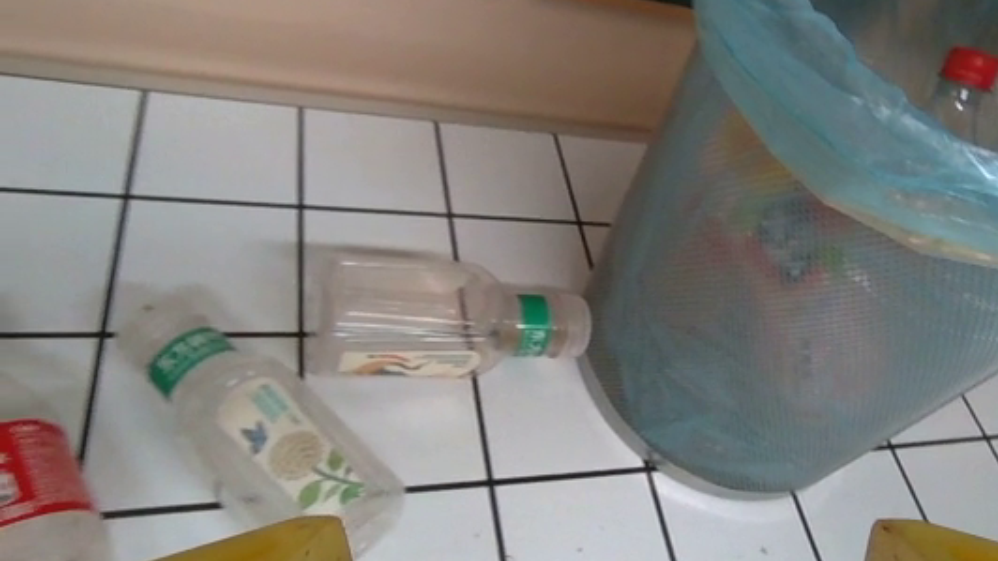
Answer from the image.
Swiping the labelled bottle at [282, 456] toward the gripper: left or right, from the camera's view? right
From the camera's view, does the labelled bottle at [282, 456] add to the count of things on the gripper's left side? yes
